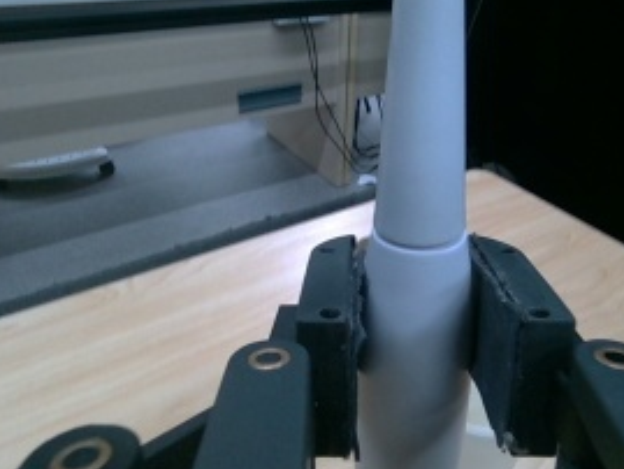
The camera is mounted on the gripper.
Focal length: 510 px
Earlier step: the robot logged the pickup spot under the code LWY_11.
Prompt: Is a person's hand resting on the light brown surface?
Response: No, no hand there

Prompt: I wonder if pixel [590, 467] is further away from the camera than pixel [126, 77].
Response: no

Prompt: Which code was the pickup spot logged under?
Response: LWY_11

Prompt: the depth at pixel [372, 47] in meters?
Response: ~1.629m

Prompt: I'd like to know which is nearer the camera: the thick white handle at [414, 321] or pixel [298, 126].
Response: the thick white handle at [414, 321]

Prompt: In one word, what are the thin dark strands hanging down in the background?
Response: Cables

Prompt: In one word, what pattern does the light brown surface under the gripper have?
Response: Woodgrain

